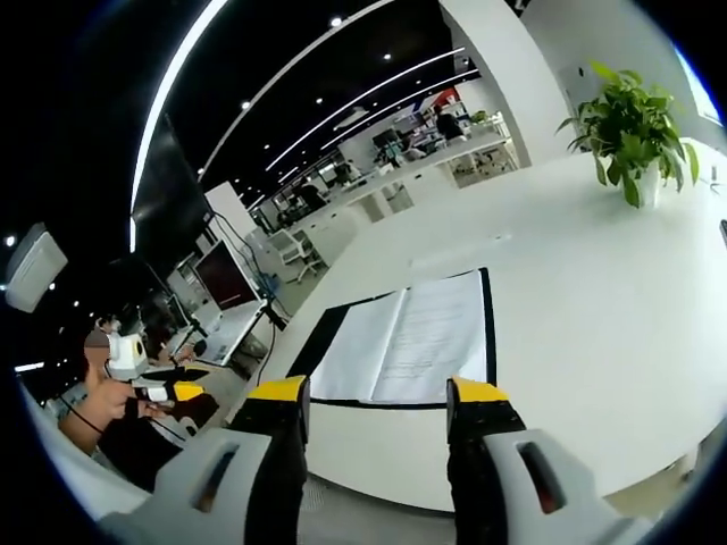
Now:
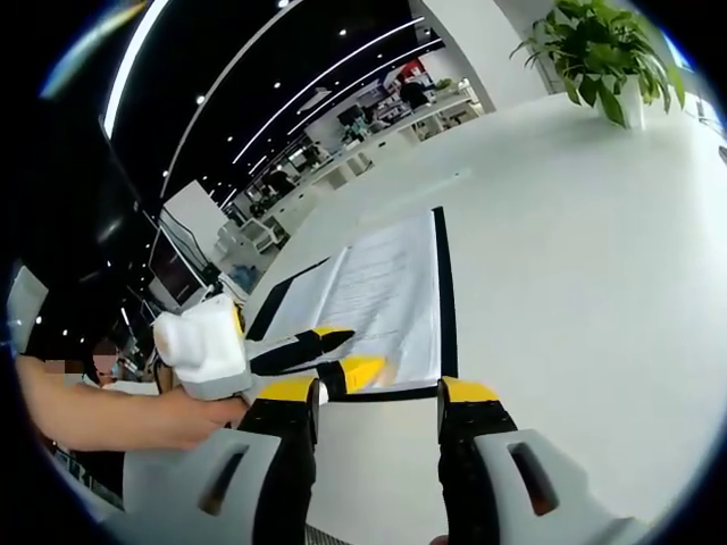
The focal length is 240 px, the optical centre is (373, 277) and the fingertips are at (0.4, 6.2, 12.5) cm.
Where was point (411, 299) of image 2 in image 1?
[467, 341]
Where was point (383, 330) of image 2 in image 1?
[445, 360]
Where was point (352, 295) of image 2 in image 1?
[418, 332]
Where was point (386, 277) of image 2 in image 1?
[446, 321]
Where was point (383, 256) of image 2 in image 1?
[442, 304]
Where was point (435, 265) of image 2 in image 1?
[484, 317]
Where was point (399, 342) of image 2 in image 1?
[459, 369]
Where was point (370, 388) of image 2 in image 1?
[434, 400]
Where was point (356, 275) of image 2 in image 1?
[419, 315]
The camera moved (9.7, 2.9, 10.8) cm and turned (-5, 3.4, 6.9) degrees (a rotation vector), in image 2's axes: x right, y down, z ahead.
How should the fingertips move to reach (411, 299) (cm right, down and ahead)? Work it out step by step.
In image 1: (467, 341)
Lens distortion: too large to triangulate
Depth by eye ≈ 26.5 cm
Right of the camera = (x - centre x) × depth / focal length = (411 - 373) × 26.5 / 240 = 4.2 cm
Down from the camera = (y - centre y) × depth / focal length = (299 - 277) × 26.5 / 240 = 2.4 cm
From the fingertips = (right, down, depth) - fingertips = (4.2, 2.4, 26.5) - (0.4, 6.2, 12.5) = (3.8, -3.8, 14.0) cm
If I closed now, would that point be between the fingertips? no
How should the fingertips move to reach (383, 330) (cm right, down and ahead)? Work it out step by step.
In image 1: (445, 360)
Lens distortion: too large to triangulate
Depth by eye ≈ 25.4 cm
Right of the camera = (x - centre x) × depth / focal length = (383 - 373) × 25.4 / 240 = 1.1 cm
Down from the camera = (y - centre y) × depth / focal length = (330 - 277) × 25.4 / 240 = 5.6 cm
From the fingertips = (right, down, depth) - fingertips = (1.1, 5.6, 25.4) - (0.4, 6.2, 12.5) = (0.7, -0.6, 12.9) cm
If I closed now, would that point be between the fingertips? no
